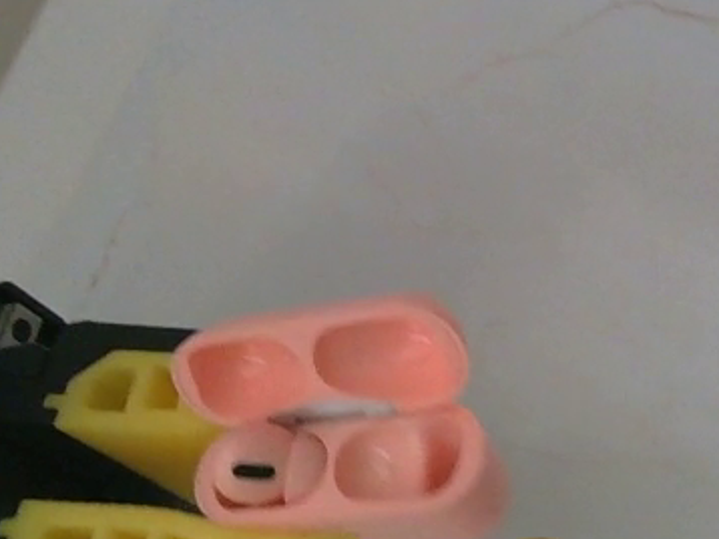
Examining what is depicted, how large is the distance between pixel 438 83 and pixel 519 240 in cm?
8.4

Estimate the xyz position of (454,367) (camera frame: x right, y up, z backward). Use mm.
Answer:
(17, -17, -138)

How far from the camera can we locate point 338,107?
1.183 ft

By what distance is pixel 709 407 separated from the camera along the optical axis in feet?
0.754

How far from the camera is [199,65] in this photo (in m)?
0.431

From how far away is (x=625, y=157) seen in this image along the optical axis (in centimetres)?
27.0

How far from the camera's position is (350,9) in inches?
14.75

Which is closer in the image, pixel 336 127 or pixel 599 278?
pixel 599 278

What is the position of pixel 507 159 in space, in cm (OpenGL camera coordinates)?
(5.7, 4.2, -29.9)

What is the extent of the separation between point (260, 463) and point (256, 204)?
0.782 ft

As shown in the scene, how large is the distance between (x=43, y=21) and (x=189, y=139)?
8.04 inches

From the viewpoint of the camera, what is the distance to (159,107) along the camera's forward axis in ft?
1.448

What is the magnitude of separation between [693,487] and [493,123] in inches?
6.07

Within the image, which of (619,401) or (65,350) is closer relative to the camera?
(65,350)

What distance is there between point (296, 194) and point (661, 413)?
19.0 cm

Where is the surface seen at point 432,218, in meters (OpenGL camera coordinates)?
(0.029, 0.020, -0.312)

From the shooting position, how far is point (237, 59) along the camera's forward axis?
413 millimetres

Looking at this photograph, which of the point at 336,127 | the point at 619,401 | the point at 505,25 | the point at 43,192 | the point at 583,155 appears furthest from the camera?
the point at 43,192

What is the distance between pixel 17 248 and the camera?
0.487m

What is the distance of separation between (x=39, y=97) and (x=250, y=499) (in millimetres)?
442

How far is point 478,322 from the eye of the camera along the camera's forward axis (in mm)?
286

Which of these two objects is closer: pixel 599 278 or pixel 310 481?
pixel 310 481

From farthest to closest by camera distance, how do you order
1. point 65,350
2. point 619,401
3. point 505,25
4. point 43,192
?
1. point 43,192
2. point 505,25
3. point 619,401
4. point 65,350
